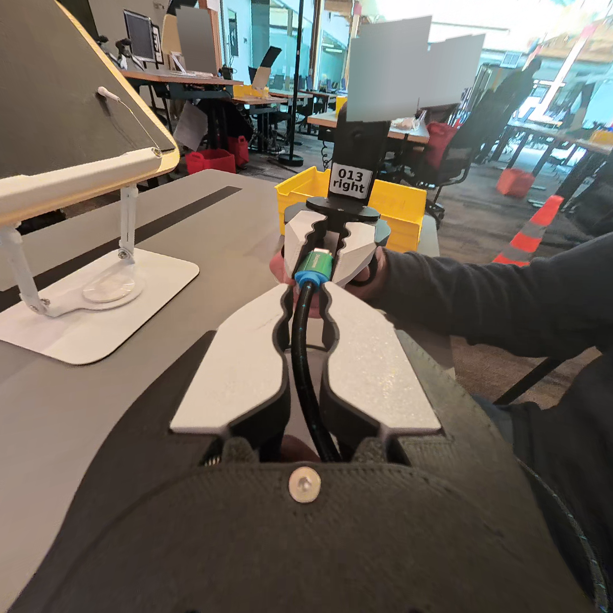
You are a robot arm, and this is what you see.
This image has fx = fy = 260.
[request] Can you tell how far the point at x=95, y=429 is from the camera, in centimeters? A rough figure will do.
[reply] Around 24cm.
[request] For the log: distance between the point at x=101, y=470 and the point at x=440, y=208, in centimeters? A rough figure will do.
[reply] Around 321cm.
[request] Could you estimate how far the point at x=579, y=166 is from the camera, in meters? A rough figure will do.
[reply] Around 3.05m.
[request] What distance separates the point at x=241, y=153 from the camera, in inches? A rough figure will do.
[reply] Around 128in.
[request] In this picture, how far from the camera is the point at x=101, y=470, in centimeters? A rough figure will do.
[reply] Around 5cm.
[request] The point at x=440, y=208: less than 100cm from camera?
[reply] No.
